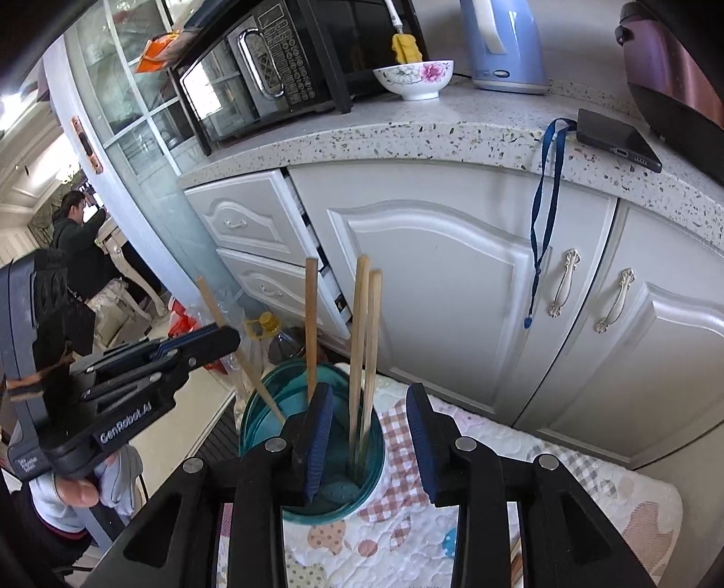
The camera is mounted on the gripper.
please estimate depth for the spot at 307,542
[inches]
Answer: 9.2
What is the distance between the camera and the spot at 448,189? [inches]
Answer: 10.6
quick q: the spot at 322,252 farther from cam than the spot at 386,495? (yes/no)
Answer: yes
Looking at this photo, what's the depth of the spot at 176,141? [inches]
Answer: 21.9
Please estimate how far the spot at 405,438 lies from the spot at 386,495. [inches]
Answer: 2.7
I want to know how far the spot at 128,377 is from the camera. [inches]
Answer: 4.0
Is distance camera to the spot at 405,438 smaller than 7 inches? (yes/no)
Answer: no
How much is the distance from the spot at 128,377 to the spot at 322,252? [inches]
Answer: 17.9
